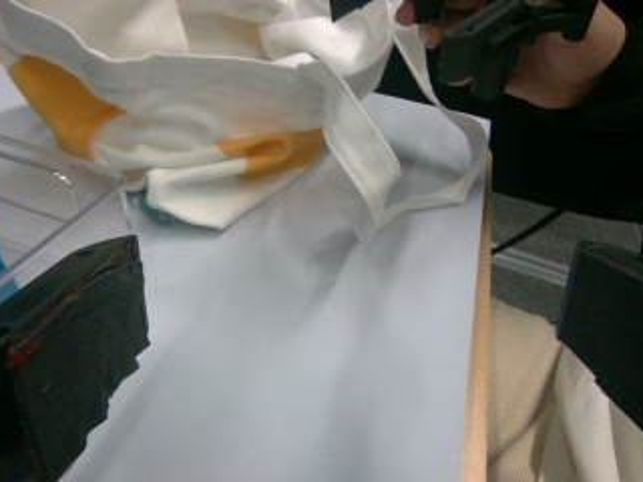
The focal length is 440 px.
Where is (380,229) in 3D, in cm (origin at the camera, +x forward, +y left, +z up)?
(31.5, -4.2, 0.8)

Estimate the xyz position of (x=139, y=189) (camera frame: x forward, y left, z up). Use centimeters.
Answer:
(28.6, 12.1, 3.4)

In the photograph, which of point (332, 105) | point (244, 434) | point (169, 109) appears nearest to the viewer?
point (244, 434)

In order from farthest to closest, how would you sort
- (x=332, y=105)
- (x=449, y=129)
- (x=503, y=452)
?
1. (x=449, y=129)
2. (x=503, y=452)
3. (x=332, y=105)

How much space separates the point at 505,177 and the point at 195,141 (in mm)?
1216

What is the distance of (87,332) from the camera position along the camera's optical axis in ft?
0.225

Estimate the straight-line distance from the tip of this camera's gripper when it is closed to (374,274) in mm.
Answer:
169

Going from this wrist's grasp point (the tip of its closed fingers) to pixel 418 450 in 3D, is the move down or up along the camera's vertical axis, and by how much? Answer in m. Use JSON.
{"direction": "down", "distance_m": 0.087}

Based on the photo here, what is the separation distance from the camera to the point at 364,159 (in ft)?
0.660

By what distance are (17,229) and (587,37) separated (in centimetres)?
36.8

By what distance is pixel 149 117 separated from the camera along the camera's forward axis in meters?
0.256

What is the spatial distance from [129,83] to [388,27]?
0.731 feet

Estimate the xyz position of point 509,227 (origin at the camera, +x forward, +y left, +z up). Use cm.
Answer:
(128.2, -54.7, 3.8)

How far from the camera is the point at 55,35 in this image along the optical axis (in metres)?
0.208

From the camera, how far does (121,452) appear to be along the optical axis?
0.179 metres

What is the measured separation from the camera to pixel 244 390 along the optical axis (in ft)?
0.681

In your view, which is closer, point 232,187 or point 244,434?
point 244,434

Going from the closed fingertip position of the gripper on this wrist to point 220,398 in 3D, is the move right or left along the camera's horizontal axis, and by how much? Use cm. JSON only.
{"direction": "left", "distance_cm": 5.5}

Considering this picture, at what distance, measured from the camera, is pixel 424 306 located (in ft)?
0.868

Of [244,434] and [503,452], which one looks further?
[503,452]

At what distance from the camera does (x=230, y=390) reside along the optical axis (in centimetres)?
20.7

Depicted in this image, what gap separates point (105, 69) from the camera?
8.49 inches

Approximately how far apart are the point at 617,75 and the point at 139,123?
30.4 cm

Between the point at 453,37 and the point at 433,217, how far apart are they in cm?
16.0

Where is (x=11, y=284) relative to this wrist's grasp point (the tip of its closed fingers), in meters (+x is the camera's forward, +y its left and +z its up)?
(0.033, 0.114, -0.007)

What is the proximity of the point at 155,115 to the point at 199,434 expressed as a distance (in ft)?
0.587

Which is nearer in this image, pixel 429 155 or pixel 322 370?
pixel 322 370
